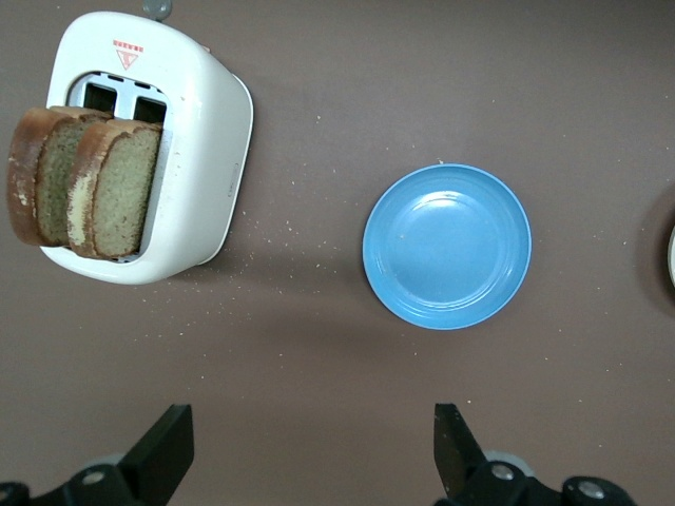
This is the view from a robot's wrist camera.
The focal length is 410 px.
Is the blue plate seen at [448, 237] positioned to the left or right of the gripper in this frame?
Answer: Right.
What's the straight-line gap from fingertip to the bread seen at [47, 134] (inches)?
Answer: Roughly 10.1in.
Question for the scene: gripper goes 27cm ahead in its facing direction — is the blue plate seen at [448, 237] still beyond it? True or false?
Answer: True.
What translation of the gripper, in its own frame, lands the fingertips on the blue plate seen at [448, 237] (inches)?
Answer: 5.5in right, 2.2in up and 13.4in forward.
